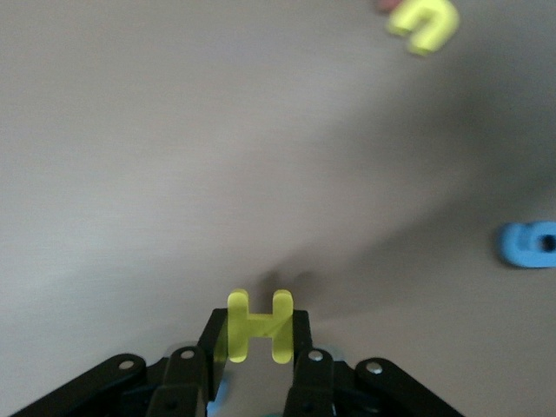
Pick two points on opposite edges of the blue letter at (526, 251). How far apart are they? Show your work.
Physical size ~ 2.3 cm
Edge pixels: (526, 223), (526, 268)
Size in the image = 268 - 223 = 45 px
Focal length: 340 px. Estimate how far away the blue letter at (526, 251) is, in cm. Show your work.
Distance from the camera = focal length * physical size / size in the image = 340 * 2.3 / 45 = 17.4 cm
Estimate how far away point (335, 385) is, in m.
0.107
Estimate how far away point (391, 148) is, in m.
0.176
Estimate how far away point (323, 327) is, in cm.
18.4
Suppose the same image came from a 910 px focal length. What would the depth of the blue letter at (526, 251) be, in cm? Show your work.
Distance from the camera = focal length * physical size / size in the image = 910 * 2.3 / 45 = 46.5 cm
